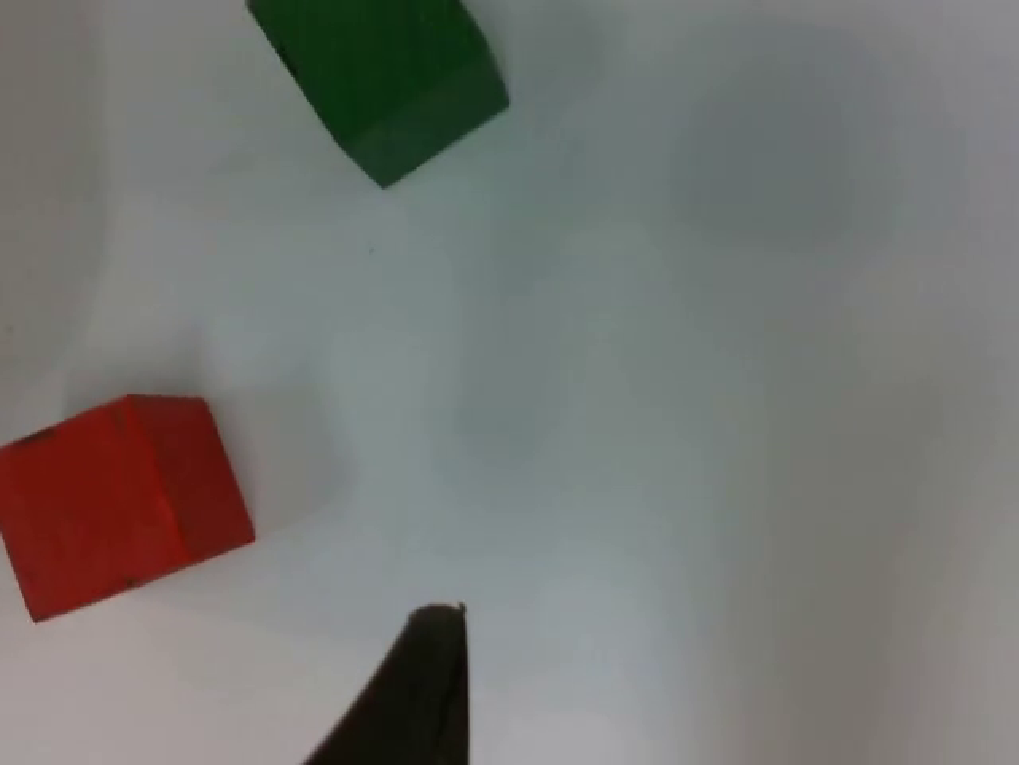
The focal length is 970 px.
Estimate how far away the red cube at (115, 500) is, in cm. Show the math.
Physical size ≈ 4.9 cm
Edges: (82, 413), (146, 581)
Apparent size = √((146 - 82)² + (581 - 413)²) = 180 px
Distance = focal length × physical size / apparent size = 970 × 4.9 / 180 = 26.4 cm
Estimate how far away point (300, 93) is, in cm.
31.1
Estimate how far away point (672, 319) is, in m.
0.296
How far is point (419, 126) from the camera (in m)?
0.276
